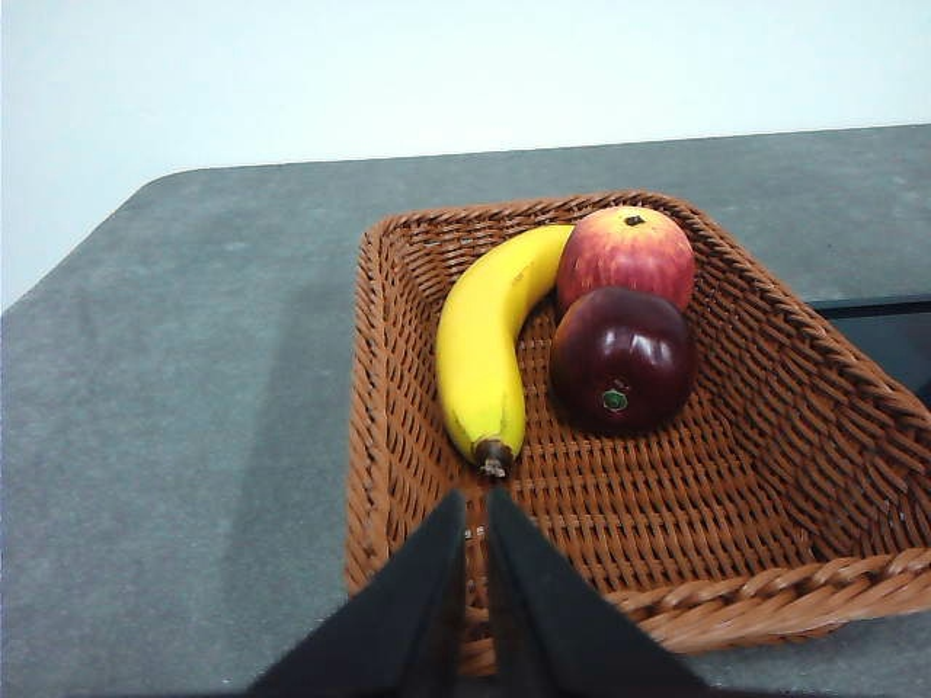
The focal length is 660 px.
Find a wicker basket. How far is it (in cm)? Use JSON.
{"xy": [764, 519], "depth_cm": 25.3}
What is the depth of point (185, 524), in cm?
27.6
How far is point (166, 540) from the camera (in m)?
0.27
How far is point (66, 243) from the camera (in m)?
0.72
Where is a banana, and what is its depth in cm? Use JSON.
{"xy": [489, 301], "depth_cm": 32.3}
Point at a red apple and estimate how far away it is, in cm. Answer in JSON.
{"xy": [634, 247], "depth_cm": 31.7}
